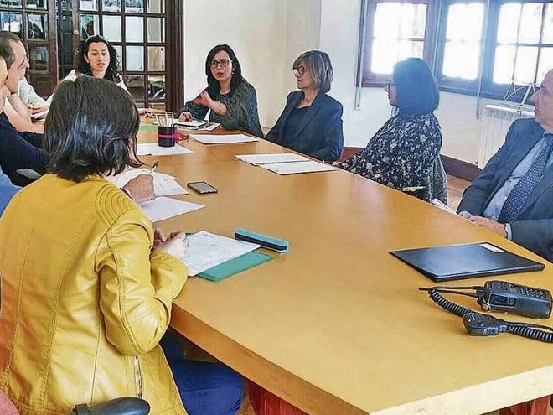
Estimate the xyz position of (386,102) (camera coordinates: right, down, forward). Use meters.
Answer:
(1.14, -1.08, 6.69)

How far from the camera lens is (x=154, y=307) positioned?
1241 mm

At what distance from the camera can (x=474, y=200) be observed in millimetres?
2793

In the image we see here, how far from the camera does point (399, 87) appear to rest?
321cm

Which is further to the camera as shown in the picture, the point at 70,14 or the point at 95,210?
the point at 70,14

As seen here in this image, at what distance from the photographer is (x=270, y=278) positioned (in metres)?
1.50

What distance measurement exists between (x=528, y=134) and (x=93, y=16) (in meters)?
4.97

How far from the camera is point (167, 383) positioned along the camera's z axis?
136 centimetres

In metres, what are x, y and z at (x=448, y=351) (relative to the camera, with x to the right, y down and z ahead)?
(0.31, 0.26, 1.18)

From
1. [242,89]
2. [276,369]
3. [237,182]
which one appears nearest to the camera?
[276,369]

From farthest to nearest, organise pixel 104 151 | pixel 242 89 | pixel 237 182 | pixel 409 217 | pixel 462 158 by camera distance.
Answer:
pixel 462 158 → pixel 242 89 → pixel 237 182 → pixel 409 217 → pixel 104 151

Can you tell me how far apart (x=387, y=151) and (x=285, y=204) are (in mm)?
1193

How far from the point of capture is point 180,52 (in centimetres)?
680

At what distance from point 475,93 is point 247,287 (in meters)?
4.99

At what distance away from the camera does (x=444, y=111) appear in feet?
20.6

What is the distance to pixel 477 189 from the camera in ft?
9.28

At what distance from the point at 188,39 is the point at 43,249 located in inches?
233

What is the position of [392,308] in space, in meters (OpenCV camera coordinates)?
(0.24, 0.21, 1.36)

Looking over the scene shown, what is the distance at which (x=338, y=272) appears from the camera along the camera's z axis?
1.55 metres

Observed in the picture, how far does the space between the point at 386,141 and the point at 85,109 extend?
211 centimetres

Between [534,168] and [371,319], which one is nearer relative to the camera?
[371,319]

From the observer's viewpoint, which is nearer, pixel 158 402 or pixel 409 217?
pixel 158 402

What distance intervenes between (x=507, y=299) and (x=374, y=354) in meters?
0.35
